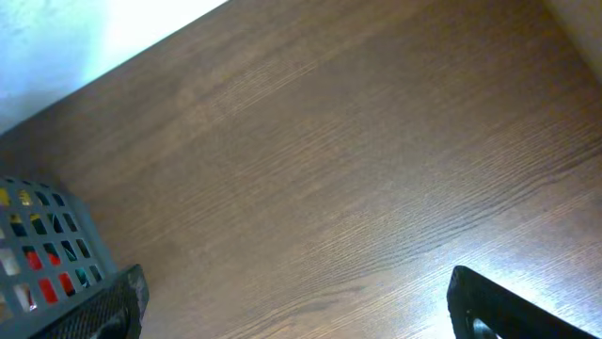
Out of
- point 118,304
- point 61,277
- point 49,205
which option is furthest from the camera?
point 49,205

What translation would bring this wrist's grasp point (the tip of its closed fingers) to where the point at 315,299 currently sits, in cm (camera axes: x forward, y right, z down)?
(28.2, 2.2, 12.8)

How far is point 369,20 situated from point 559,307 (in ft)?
1.355

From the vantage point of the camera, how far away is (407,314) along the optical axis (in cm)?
36.4

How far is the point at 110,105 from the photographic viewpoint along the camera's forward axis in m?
0.426

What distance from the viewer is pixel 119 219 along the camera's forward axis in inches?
16.20

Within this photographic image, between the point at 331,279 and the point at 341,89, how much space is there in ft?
0.785

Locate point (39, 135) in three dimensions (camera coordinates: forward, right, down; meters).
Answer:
(0.434, -0.371, -0.048)

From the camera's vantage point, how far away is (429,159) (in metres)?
0.376

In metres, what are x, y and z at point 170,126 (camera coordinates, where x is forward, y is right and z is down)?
(0.415, -0.174, -0.057)

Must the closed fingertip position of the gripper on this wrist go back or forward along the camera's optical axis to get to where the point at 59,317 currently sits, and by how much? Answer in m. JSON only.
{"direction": "back", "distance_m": 0.032}

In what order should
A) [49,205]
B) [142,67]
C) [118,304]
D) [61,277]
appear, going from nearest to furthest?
[118,304]
[61,277]
[49,205]
[142,67]

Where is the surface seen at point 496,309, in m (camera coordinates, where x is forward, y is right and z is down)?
(0.071, 0.047, 0.033)

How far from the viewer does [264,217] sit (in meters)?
0.391

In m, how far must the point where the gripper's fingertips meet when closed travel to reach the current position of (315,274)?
0.301

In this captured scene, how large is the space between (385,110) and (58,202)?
1.431 feet

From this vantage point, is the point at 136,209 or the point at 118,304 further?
the point at 136,209

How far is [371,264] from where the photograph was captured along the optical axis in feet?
1.225

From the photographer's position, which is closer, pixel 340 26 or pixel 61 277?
pixel 61 277

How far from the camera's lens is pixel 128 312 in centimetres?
8.5

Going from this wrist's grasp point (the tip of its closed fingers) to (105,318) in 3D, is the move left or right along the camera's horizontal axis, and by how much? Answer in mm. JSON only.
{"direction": "left", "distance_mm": 48}

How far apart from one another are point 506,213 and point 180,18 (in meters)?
0.483

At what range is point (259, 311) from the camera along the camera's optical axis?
0.383 m

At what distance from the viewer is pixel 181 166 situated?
40.8 cm

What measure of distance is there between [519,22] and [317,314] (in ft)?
1.454

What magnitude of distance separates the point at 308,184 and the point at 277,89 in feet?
0.428

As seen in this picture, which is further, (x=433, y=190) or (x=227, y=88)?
(x=227, y=88)
